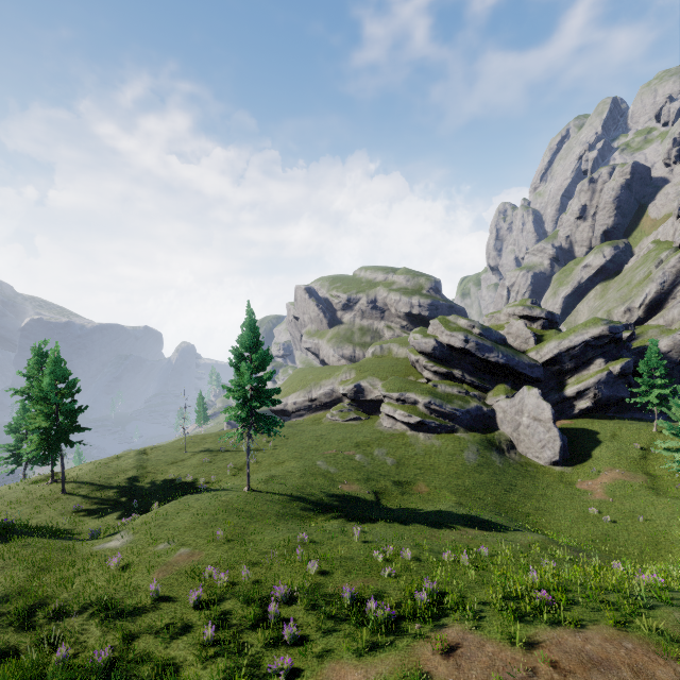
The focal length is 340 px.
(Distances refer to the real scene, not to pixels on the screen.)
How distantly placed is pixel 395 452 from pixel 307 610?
27113 mm

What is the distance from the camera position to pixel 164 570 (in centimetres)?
1703

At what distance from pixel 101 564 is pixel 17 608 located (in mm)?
3070

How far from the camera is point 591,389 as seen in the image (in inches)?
1769

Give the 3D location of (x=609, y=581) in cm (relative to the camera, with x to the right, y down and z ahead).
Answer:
(1217, 1093, 1537)

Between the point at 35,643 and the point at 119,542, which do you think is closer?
the point at 35,643

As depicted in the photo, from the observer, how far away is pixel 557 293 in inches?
3083

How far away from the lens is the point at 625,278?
225ft

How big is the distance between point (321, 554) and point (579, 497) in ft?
93.2

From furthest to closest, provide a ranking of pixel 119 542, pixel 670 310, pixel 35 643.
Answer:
pixel 670 310, pixel 119 542, pixel 35 643

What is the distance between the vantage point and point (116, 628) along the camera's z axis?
1327 centimetres

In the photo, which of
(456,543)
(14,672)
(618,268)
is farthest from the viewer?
(618,268)

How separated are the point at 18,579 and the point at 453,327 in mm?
48362

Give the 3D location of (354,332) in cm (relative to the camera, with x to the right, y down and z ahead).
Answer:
(326, -181, 7725)

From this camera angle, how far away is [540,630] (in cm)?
1155

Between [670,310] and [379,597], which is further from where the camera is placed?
[670,310]

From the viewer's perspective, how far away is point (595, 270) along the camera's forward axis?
75438 mm

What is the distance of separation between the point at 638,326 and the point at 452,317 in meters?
30.9

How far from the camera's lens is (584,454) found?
3928 centimetres

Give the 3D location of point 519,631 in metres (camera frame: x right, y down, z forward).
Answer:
(6.11, 9.96, 11.61)

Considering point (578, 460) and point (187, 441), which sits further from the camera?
point (187, 441)

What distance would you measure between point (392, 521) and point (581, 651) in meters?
15.5

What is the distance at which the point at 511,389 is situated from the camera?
47.6m
